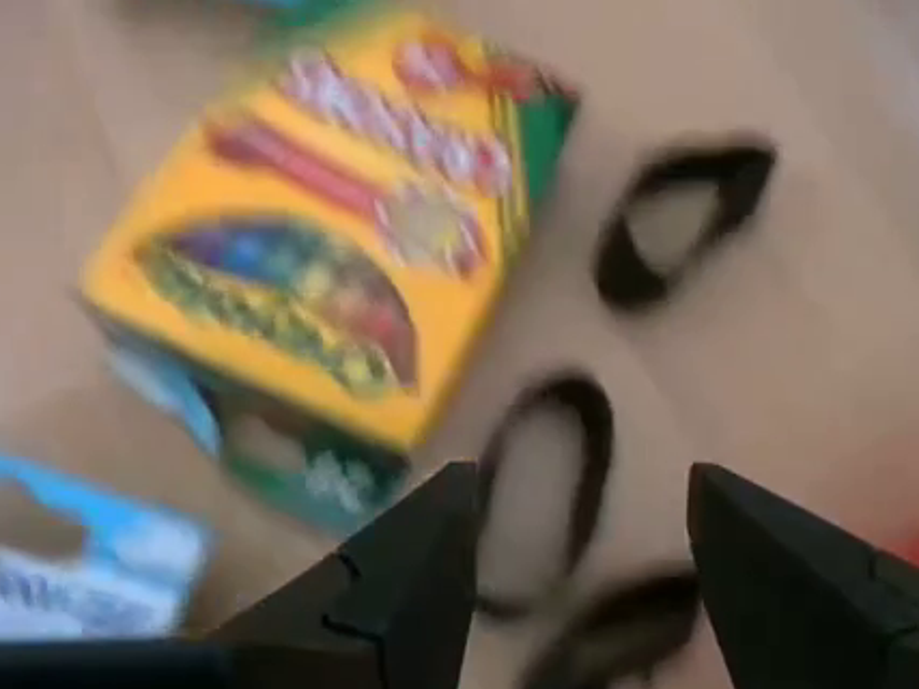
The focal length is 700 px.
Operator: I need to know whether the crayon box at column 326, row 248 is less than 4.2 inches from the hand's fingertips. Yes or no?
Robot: yes
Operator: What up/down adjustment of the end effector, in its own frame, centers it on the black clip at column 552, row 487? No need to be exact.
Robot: 1 inch down
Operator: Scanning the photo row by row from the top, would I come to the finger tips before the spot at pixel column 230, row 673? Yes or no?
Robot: yes
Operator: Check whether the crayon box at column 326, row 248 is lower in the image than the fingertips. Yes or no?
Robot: no
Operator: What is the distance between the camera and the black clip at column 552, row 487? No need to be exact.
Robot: approx. 7 inches
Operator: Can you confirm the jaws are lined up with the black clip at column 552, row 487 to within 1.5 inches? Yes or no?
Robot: yes
